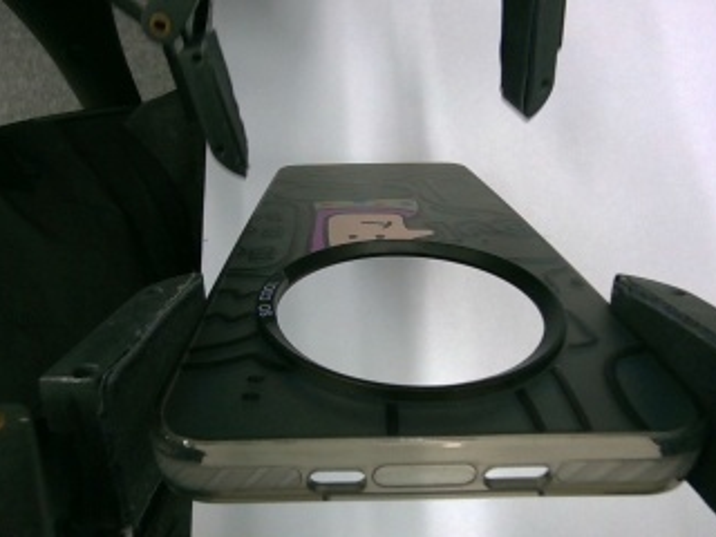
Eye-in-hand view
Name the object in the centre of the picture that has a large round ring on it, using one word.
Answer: Case
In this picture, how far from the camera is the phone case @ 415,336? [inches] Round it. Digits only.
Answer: 9
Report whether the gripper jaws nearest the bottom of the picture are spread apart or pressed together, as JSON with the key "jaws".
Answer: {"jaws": "spread apart"}
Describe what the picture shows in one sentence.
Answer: A dark phone case with a black-rimmed round opening and a cartoon face on it sits between dark gripper fingers above a whitish surface.
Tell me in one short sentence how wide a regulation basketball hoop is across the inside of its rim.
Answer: A regulation basketball hoop is 18 inches, or about 46 cm, across the inside.
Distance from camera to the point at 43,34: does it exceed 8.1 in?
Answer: Yes
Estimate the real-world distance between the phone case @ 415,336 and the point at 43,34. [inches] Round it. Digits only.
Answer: 17
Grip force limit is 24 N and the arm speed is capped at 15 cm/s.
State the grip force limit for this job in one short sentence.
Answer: The grip force limit is 24 N.
